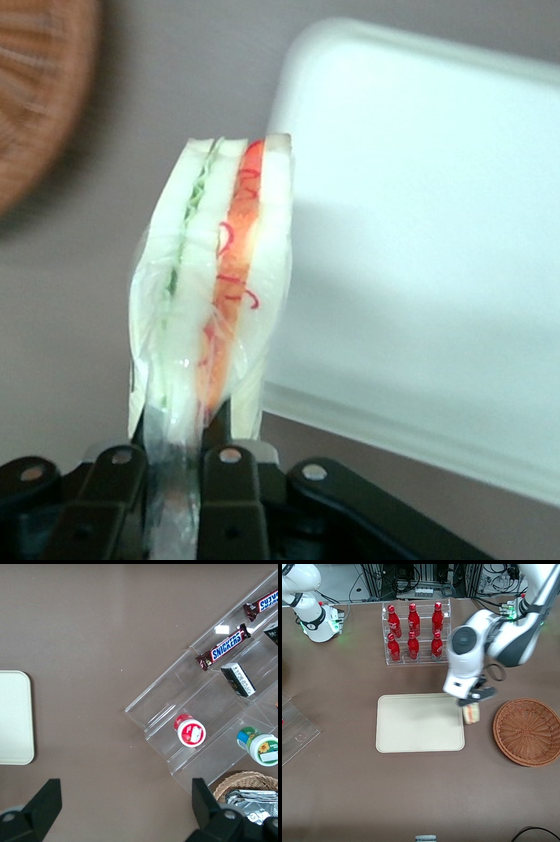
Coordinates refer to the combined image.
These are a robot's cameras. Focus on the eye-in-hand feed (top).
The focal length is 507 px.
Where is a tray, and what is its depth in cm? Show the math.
Position in the image: (460, 262)
Edges: (453, 470), (458, 45)
Apparent size = sqrt((458 - 453)^2 + (470 - 45)^2) = 425 px
True size ≈ 28.3 cm
Depth = focal length * true size / apparent size = 507 * 28.3 / 425 = 33.8 cm
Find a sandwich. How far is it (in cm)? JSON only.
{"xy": [215, 288], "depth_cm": 13.9}
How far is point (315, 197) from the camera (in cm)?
33.7
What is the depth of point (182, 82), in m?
0.34
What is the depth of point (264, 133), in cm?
33.7
